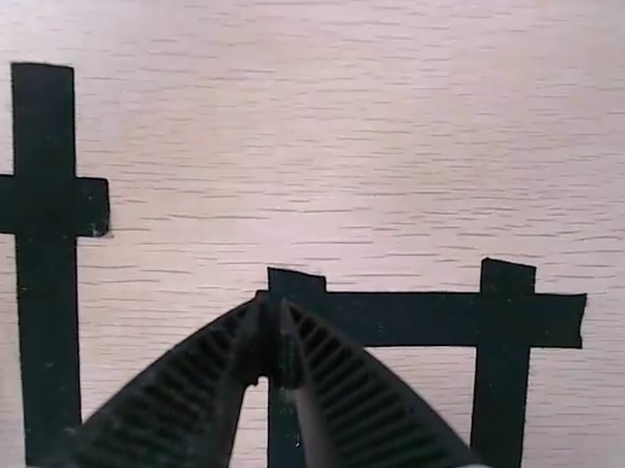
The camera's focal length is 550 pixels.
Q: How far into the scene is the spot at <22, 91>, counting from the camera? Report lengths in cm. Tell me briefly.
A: Close to 16.6 centimeters.
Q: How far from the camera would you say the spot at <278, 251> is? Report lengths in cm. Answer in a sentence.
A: It's 17.6 centimeters away.
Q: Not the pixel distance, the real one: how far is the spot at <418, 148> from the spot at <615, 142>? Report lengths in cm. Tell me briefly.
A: 6.4 centimeters or so.
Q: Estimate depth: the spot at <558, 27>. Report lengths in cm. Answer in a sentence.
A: That's 17.3 centimeters.
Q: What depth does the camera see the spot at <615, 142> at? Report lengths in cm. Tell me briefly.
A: Roughly 17.8 centimeters.
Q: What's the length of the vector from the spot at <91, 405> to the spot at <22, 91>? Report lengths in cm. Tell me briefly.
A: Somewhere around 10.1 centimeters.
